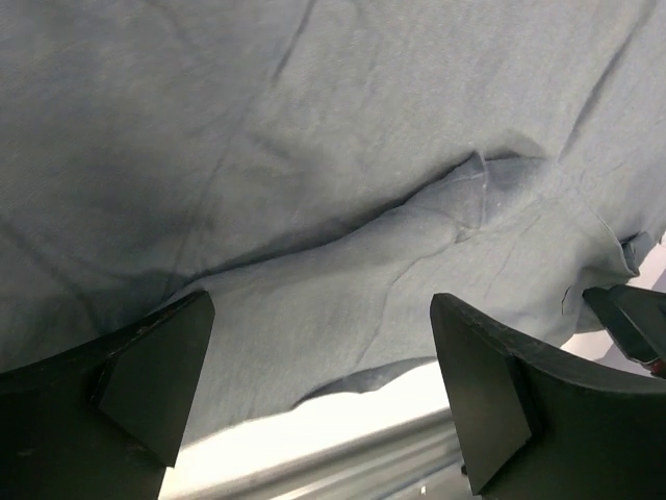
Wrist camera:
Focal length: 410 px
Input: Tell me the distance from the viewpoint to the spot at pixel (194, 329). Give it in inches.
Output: 5.2 inches
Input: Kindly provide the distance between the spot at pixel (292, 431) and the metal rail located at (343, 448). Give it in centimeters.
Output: 6.6 centimeters
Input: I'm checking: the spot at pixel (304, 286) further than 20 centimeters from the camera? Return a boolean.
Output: false
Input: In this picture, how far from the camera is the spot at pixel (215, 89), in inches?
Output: 4.6 inches
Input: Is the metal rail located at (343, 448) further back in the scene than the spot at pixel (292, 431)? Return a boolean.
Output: true
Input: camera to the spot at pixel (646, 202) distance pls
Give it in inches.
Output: 15.7 inches
